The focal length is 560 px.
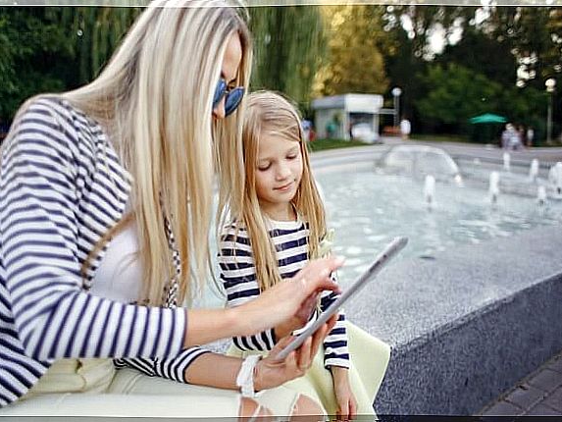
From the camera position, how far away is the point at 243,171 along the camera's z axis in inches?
41.5

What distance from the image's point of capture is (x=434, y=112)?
547cm

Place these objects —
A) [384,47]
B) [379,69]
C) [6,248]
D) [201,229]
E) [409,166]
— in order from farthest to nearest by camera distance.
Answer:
[409,166] → [379,69] → [384,47] → [201,229] → [6,248]

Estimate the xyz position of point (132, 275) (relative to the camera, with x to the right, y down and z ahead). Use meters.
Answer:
(-0.22, 0.10, 0.85)

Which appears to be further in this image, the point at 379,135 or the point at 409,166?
the point at 409,166

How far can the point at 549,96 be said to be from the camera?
2575 mm

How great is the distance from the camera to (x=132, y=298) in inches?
33.7

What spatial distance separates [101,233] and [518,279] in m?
1.76

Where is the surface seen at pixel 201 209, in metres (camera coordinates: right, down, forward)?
(-0.13, 0.00, 0.92)

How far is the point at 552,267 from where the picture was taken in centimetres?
228

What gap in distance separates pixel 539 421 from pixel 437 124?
4.01 metres

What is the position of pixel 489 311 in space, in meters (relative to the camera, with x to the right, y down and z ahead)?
(0.68, 0.33, 1.83)

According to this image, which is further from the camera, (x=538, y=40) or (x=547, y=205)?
(x=547, y=205)

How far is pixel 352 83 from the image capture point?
17.9ft

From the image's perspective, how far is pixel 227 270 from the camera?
3.58ft

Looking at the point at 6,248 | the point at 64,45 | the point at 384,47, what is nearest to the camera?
the point at 6,248

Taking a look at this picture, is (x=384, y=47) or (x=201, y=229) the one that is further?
(x=384, y=47)

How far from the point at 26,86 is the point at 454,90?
16.1 ft

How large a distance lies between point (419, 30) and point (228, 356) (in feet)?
10.1

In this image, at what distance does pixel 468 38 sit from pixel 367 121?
1544mm

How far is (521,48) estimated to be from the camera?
2752mm

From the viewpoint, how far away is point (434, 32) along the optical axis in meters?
3.44

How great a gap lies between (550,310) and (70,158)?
6.69 ft
